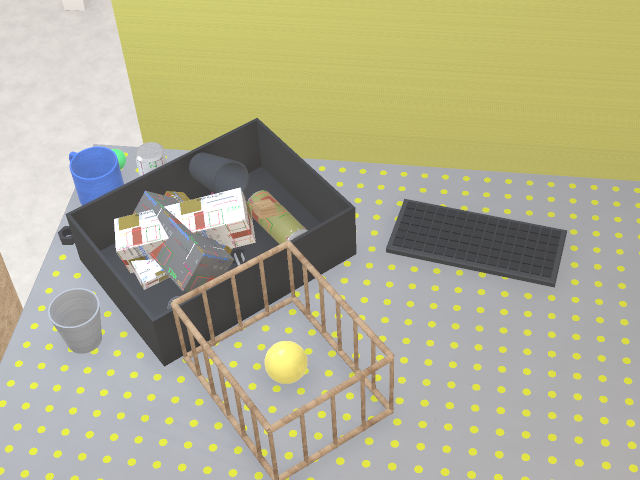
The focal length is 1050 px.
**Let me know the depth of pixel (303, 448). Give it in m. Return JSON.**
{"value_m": 1.55}

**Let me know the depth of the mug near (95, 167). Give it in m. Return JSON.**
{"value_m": 2.01}

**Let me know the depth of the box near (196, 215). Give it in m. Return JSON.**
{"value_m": 1.75}

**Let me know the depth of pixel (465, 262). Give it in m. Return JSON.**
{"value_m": 1.83}

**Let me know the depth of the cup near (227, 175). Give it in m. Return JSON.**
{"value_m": 1.89}

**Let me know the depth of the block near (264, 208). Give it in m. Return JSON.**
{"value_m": 1.84}

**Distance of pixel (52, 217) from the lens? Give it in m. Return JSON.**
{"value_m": 3.21}

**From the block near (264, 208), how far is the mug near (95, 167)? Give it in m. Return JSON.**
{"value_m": 0.38}

